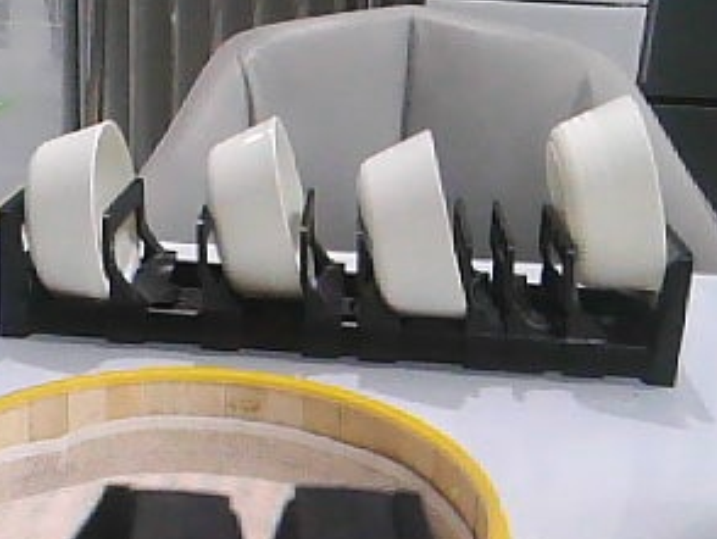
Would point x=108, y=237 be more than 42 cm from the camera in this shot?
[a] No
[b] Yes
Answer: b
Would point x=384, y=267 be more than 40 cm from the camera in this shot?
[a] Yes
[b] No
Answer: a
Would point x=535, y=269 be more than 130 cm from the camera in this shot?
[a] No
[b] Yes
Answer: a
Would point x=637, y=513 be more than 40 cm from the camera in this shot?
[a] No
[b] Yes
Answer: b
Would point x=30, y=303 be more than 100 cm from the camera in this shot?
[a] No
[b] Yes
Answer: a
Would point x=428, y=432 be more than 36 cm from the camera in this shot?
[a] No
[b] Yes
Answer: b
